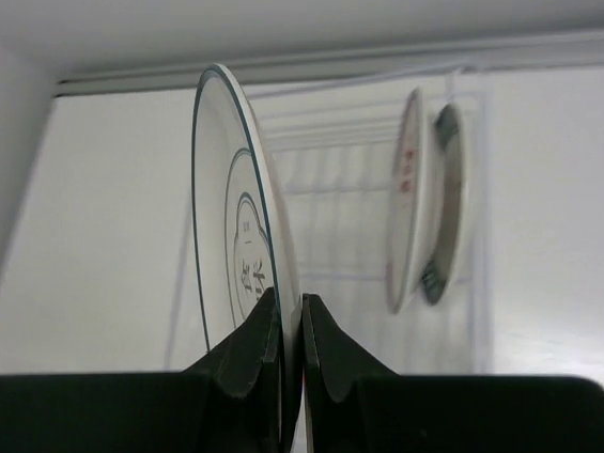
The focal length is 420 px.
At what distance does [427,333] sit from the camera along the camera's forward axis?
446 mm

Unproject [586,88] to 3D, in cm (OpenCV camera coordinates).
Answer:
(30.4, -14.8, 45.3)

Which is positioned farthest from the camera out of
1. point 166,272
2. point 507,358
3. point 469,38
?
point 166,272

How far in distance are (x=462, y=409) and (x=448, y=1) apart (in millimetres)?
555

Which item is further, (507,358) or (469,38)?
(469,38)

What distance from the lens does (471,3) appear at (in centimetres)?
48.6

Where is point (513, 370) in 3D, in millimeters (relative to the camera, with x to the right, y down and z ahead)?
(207, 141, 406)

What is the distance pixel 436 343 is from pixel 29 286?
659mm

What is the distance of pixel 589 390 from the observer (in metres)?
0.033

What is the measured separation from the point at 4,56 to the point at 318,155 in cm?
64.4

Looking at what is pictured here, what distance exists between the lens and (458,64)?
1.696 feet

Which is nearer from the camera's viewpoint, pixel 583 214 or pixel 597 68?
pixel 583 214

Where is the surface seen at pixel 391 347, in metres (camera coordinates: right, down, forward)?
(0.098, 0.133, 0.455)

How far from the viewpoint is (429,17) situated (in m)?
0.518

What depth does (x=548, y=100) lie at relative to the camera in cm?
46.4

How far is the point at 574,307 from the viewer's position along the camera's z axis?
40.2cm

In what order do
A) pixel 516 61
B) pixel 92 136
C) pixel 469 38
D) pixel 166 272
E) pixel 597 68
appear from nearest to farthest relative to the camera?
pixel 597 68 → pixel 516 61 → pixel 469 38 → pixel 166 272 → pixel 92 136

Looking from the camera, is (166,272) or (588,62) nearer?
(588,62)

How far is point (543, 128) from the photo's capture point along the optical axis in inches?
18.05

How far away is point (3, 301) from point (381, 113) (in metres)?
0.701

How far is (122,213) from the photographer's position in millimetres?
661

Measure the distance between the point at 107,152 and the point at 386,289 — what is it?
0.524 m

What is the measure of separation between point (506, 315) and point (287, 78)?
42.3 cm
